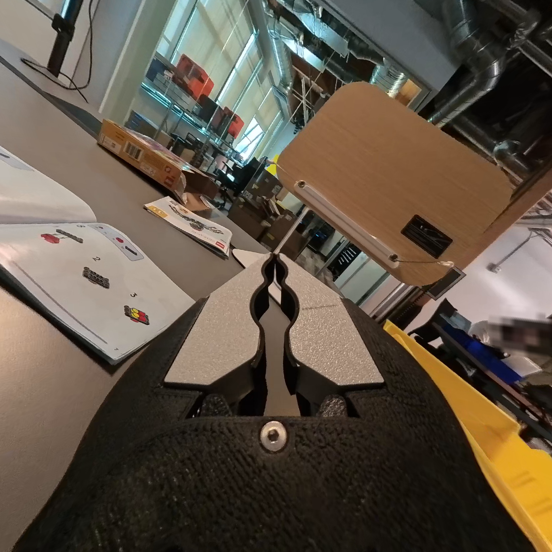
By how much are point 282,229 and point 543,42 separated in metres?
2.669

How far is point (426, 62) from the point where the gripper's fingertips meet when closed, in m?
3.126

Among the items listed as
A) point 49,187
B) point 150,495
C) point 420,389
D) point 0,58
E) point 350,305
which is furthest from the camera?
point 0,58

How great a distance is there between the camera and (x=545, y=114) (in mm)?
2276

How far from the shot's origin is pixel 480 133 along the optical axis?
2.657 metres

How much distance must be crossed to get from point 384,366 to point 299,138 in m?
0.442

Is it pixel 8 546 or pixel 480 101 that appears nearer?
pixel 8 546

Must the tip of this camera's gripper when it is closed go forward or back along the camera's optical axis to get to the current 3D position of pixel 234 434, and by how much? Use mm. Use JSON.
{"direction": "back", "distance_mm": 103}

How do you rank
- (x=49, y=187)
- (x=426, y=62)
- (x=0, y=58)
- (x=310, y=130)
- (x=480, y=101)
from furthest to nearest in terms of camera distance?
(x=480, y=101)
(x=426, y=62)
(x=0, y=58)
(x=310, y=130)
(x=49, y=187)

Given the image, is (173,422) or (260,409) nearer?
(173,422)

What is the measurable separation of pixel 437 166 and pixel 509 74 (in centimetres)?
340.0

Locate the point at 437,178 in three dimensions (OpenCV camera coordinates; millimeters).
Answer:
(264, -159, 379)

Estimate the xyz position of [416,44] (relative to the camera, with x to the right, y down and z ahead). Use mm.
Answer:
(1293, -2125, 2128)

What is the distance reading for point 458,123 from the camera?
267.3 cm

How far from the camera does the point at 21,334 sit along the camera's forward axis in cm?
12.4

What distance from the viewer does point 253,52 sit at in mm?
4833

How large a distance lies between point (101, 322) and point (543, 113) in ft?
12.499

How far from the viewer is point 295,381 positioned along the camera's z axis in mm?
73

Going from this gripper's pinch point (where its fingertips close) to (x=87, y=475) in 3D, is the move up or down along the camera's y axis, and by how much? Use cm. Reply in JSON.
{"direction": "down", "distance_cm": 5.5}

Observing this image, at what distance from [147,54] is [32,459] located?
3965mm

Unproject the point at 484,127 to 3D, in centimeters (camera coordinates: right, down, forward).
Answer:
(237.7, -169.8, 264.2)

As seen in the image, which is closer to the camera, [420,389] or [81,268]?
[420,389]

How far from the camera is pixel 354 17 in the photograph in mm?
2161

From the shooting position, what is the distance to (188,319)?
8.7 centimetres

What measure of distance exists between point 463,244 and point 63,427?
487 mm

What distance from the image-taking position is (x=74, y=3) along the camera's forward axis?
58.1cm

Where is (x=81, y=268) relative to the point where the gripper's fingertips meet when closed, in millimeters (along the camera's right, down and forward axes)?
(-146, 8, 21)
